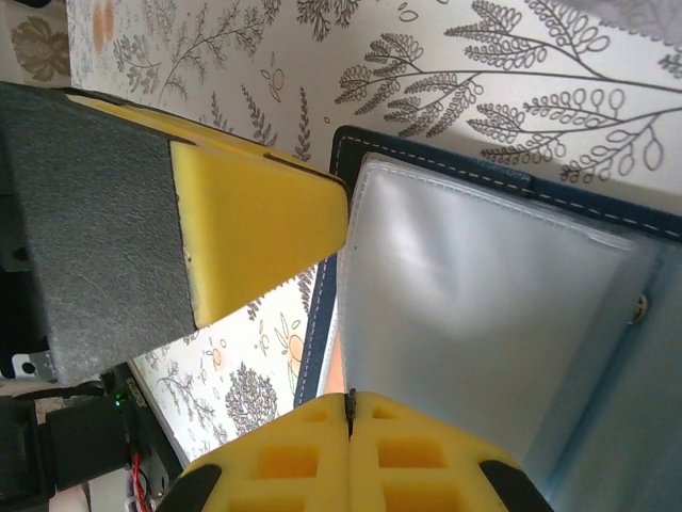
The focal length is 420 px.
farthest of pixel (x=607, y=89) and pixel (x=443, y=348) ... Pixel (x=443, y=348).
the orange card at (x=333, y=373) or the card holder at (x=448, y=161) in front ... The card holder.
which farther pixel (x=102, y=202) vs pixel (x=271, y=361) ... Pixel (x=271, y=361).
point-to-point distance the orange card at (x=333, y=373)–the card holder at (x=448, y=161) ... 8.2 cm.
estimated 3D distance, pixel (x=615, y=208) to pixel (x=443, y=348) ... 4.9 cm.
straight-line distance pixel (x=564, y=137) to pixel (x=271, y=361) ... 13.9 cm.
sensor-to-pixel (x=615, y=208) distance ... 7.3 cm.
estimated depth of pixel (x=564, y=137) ... 7.9 cm.
